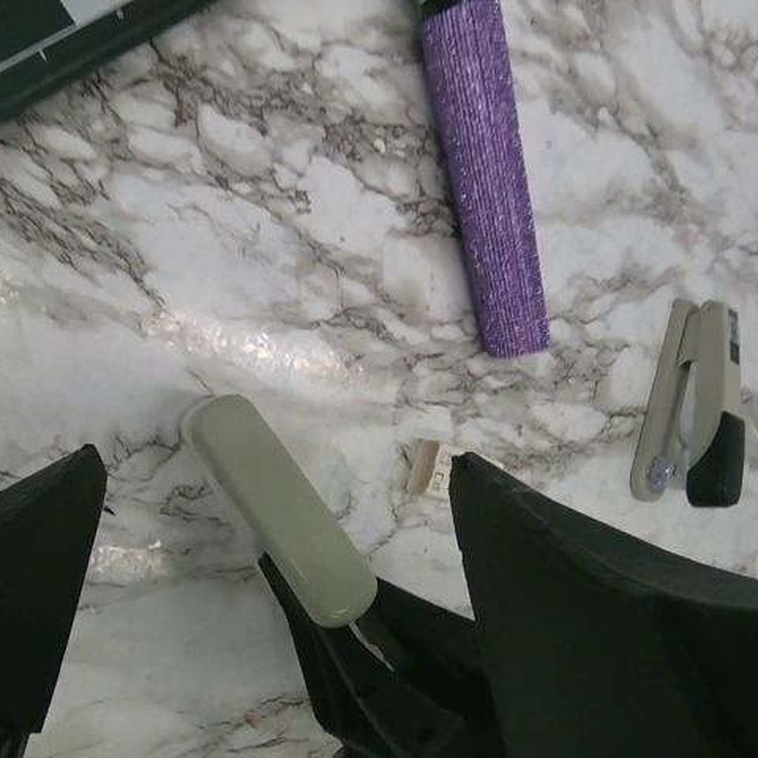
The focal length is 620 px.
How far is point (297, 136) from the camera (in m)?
0.30
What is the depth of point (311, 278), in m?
0.31
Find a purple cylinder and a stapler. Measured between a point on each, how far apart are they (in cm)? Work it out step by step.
Purple cylinder: pixel (463, 38), depth ≈ 30.0 cm
Stapler: pixel (701, 461), depth ≈ 41.5 cm
Gap across the image ≈ 29.3 cm
Depth gap = 41.5 - 30.0 = 11.5 cm
Total distance = √(gap across the image² + depth gap²) = √(29.3² + 11.5²) = 31.5 cm
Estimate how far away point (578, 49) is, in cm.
39.1
